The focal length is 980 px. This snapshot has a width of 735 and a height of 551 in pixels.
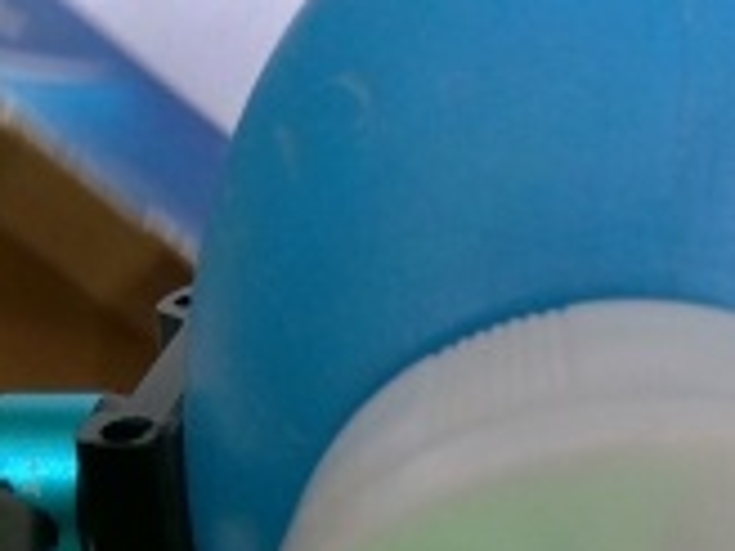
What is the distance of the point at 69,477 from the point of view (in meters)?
0.105

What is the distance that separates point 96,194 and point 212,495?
34.5 cm

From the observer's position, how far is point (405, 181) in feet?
0.285

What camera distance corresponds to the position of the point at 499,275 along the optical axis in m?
0.083

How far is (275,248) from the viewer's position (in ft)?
0.306

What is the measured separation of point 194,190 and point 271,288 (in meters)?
0.218

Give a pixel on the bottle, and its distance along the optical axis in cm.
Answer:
(638, 163), 8.2 cm

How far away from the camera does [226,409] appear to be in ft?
0.317

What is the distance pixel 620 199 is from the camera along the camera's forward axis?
82 mm

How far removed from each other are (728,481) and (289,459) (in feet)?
0.144

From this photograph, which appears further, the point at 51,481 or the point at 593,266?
the point at 51,481

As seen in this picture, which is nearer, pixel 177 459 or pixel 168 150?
pixel 177 459

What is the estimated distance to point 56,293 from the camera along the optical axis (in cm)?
41.1

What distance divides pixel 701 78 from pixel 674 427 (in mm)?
36

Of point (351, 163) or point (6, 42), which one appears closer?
point (351, 163)

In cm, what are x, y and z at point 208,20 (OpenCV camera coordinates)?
(-6.4, -10.4, 41.0)

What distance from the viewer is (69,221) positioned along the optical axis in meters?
0.428

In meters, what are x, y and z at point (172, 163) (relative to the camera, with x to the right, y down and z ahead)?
(-0.061, -0.035, 0.316)
